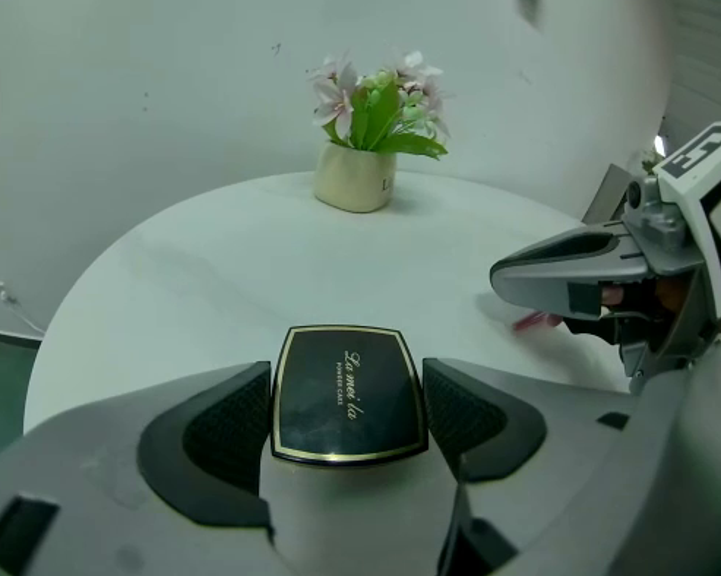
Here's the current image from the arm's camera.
closer to camera (the black compact at pixel (348, 389) vs the surface at (271, 54)):
the black compact at pixel (348, 389)
Distance (the black compact at pixel (348, 389), the surface at (442, 309)):
11.3 centimetres
Distance (the surface at (163, 114), the surface at (489, 206)):
65.0 centimetres
